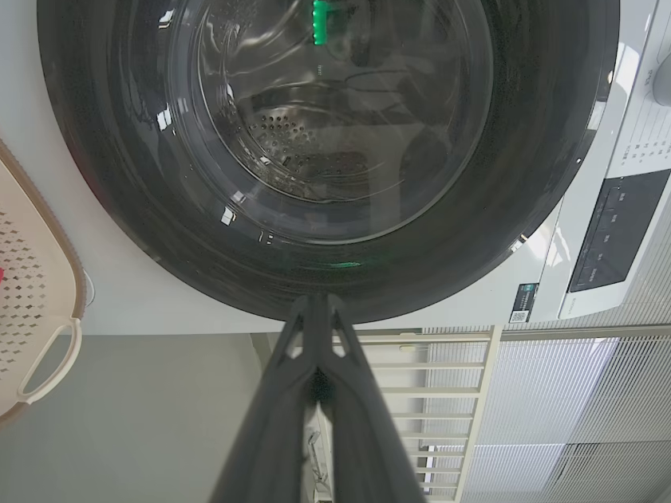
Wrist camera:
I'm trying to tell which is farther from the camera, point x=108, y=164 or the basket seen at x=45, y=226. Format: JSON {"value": "basket seen at x=45, y=226"}
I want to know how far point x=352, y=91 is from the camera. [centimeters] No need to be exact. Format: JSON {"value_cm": 38}
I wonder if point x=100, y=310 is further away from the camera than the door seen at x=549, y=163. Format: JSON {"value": true}
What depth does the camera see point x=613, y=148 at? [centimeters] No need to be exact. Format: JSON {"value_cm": 40}
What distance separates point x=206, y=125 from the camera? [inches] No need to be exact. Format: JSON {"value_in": 16}
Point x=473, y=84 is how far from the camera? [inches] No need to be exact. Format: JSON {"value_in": 14}
